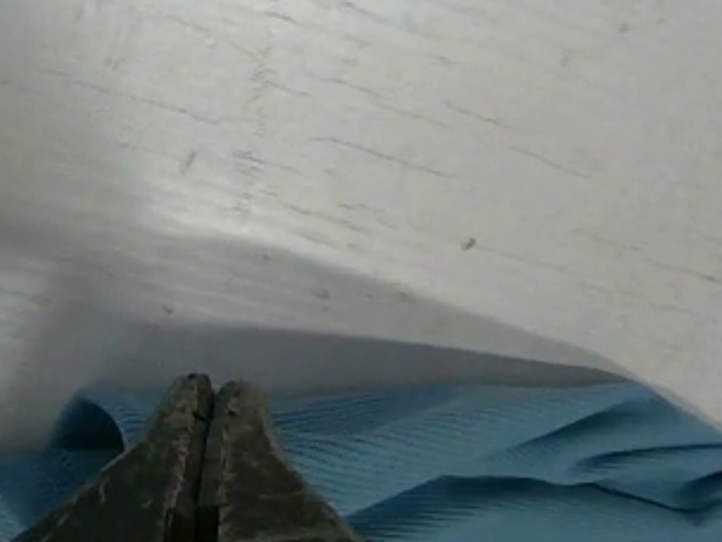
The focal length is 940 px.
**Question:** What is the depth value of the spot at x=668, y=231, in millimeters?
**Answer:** Around 229 mm.

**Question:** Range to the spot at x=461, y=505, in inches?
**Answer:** Roughly 9.0 in.

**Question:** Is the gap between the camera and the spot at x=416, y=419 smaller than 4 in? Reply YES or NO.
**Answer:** NO.

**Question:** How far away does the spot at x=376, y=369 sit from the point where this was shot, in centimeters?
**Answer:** The camera is 21.1 cm from the spot at x=376, y=369.

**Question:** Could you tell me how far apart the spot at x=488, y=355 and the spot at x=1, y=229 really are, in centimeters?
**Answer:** The distance is about 11.5 cm.

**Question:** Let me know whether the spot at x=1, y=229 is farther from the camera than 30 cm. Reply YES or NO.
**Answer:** NO.

